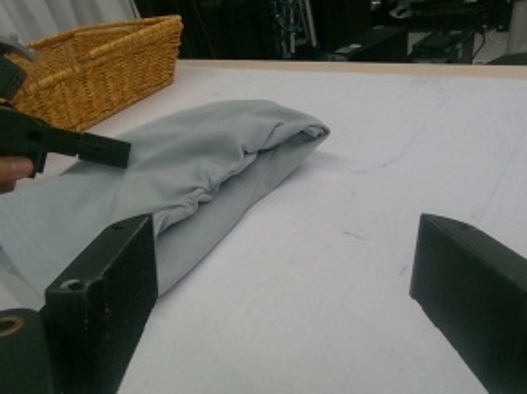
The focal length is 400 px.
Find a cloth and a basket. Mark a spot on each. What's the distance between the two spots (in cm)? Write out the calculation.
Cloth: at (226, 147), depth ≈ 30.4 cm
Basket: at (102, 66), depth ≈ 49.0 cm
Difference in the image plane ≈ 21.3 cm
Depth difference = 49.0 - 30.4 = 18.6 cm
Straight-line distance = √(difference in the image plane² + depth difference²) = √(21.3² + 18.6²) = 28.3 cm
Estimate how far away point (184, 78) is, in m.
0.607
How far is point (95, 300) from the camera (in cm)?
6.9
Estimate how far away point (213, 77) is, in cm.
58.4
